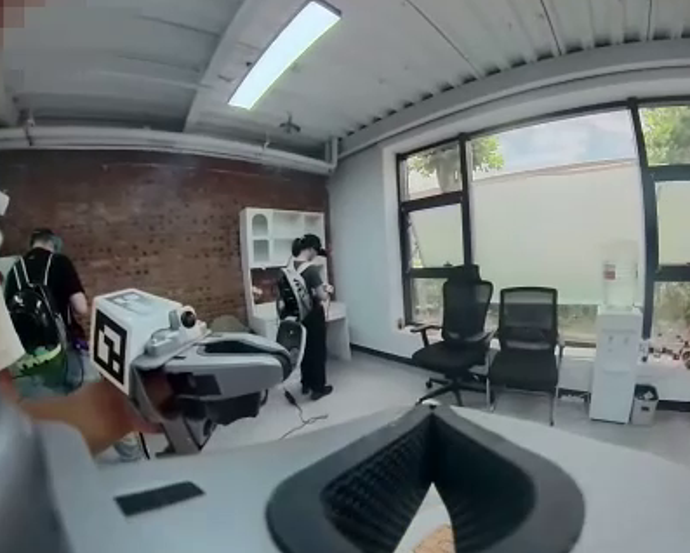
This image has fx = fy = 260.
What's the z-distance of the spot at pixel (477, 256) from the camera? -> The distance between the lens and the spot at pixel (477, 256) is 2.51 metres.
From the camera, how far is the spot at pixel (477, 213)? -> In this image, the depth of the spot at pixel (477, 213) is roughly 2.46 metres.
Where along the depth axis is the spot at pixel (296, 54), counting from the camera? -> The depth at the spot at pixel (296, 54) is 1.40 metres.
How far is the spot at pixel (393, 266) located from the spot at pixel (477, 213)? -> The spot at pixel (393, 266) and the spot at pixel (477, 213) sit about 1.20 metres from each other.
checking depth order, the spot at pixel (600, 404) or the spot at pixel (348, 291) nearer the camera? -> The spot at pixel (600, 404) and the spot at pixel (348, 291) differ in depth, and the closer of them is the spot at pixel (600, 404).
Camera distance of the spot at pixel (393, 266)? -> The spot at pixel (393, 266) sits 3.19 metres from the camera.
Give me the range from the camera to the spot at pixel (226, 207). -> In this image, the depth of the spot at pixel (226, 207) is roughly 3.14 metres.
